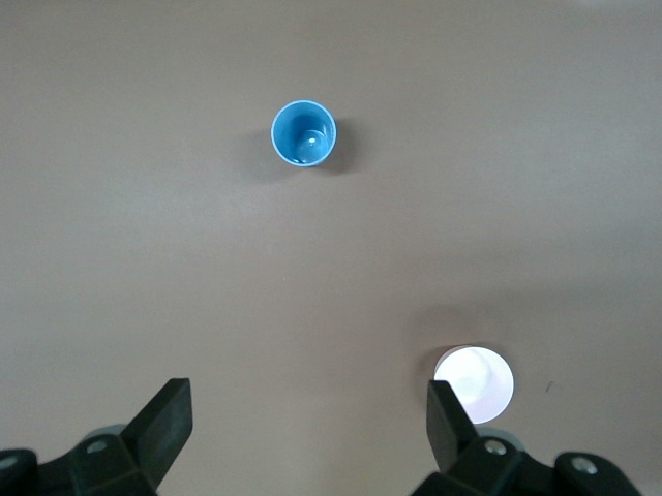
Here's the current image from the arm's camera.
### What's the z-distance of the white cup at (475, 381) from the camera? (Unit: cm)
62.9

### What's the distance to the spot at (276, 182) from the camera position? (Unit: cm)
61.9

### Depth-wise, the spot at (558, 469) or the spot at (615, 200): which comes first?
spot at (558, 469)

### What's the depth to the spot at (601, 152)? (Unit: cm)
59.8

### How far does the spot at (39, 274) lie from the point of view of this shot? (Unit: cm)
64.5

